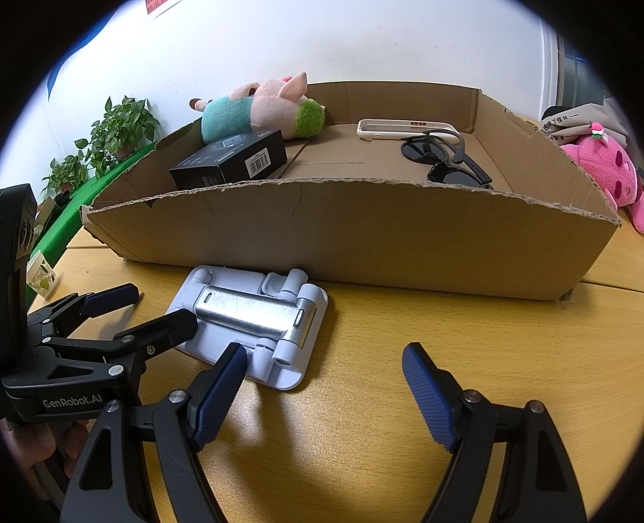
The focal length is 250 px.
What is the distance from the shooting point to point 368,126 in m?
0.313

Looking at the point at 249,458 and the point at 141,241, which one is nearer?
the point at 249,458

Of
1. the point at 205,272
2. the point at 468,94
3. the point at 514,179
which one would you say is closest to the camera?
the point at 205,272

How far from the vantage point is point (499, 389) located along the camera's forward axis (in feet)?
0.315

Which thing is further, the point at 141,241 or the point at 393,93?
the point at 393,93

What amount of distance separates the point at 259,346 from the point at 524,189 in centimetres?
25.5

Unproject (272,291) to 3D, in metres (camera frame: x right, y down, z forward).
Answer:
(-0.030, 0.007, 0.143)

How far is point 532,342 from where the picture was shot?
4.18 inches

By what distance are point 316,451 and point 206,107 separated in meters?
0.419

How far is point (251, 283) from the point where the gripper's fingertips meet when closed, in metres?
0.060

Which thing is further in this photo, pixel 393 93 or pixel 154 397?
pixel 393 93

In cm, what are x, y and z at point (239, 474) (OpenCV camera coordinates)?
(-4.2, 9.6, 8.9)

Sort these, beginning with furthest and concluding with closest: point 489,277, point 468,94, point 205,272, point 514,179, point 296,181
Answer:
1. point 468,94
2. point 514,179
3. point 205,272
4. point 489,277
5. point 296,181

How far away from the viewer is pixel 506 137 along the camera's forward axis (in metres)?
0.186

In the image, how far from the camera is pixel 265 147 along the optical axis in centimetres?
23.2

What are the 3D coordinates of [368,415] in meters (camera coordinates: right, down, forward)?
(0.021, 0.065, 0.104)

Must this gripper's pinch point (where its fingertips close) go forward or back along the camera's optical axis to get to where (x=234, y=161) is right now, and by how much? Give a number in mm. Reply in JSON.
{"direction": "forward", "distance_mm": 75}

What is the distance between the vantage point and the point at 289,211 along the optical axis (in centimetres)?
10.2

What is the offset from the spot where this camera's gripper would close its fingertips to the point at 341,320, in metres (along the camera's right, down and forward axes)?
(0.009, -0.013, 0.010)

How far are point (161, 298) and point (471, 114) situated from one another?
474 mm

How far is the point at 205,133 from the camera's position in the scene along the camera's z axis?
0.287 m

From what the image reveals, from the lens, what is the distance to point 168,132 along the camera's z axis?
875mm

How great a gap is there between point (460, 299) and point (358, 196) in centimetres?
9.5

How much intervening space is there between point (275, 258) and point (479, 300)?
12.7 cm

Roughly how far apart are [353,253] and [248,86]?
316mm

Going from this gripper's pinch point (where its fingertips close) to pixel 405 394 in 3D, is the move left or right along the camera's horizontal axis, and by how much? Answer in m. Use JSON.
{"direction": "right", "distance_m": 0.039}

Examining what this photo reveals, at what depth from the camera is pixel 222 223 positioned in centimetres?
11.7
